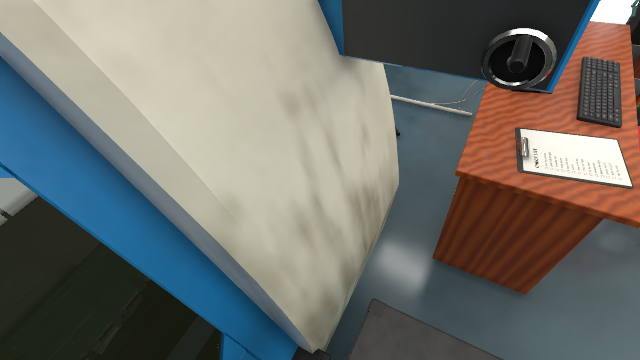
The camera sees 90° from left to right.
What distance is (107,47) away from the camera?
0.346 metres

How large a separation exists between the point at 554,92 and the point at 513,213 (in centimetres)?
56.2

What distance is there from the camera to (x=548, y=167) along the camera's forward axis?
42.06 inches

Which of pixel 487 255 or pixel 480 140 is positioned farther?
pixel 487 255

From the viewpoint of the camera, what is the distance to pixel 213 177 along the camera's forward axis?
44.6 centimetres

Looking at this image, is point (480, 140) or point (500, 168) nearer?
point (500, 168)

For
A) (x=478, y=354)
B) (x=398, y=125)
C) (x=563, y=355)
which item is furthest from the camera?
(x=398, y=125)

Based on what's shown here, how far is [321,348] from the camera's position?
36.32 inches

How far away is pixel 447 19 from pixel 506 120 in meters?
0.888

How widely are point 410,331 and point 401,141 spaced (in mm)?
1690

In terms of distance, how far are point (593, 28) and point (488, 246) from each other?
1220 mm

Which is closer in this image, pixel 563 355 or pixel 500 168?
pixel 500 168

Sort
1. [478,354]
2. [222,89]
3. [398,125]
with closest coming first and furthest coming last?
1. [222,89]
2. [478,354]
3. [398,125]

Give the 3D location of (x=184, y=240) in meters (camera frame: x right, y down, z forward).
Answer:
(-0.238, 0.106, 0.566)

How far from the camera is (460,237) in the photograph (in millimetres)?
1408

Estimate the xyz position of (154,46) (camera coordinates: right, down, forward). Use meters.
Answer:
(-0.196, -0.158, 0.381)

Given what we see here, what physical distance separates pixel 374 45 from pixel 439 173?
5.062 ft

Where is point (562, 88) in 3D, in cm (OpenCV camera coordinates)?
(99.3, -37.5, 132.0)

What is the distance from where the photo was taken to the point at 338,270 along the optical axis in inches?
31.71

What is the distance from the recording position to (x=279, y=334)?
0.817 meters

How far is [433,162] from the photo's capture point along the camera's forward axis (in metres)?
2.056

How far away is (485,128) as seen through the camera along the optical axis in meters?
1.221

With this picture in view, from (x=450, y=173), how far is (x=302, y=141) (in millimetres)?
1626
